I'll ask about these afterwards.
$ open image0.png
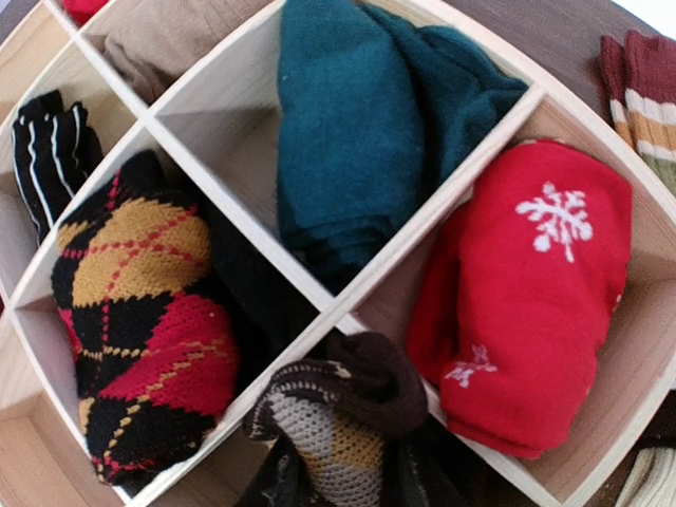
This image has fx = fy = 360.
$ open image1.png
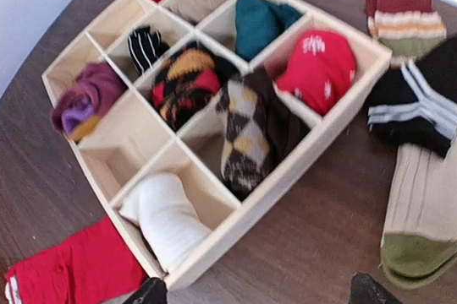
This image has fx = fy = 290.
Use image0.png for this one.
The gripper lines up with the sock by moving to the left.
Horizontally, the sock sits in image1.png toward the right.
